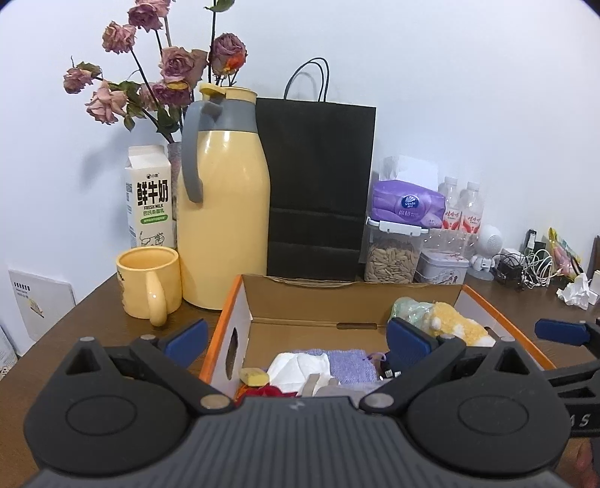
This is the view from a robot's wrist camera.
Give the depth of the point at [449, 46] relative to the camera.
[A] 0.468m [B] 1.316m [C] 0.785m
[A] 0.468m
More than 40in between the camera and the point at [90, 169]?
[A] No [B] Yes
[A] No
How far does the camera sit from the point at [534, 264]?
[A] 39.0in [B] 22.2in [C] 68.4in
[B] 22.2in
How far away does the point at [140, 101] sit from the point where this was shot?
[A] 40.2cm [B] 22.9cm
[A] 40.2cm
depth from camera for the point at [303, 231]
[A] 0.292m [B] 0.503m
[B] 0.503m
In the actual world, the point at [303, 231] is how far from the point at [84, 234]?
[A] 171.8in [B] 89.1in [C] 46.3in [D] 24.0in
[D] 24.0in
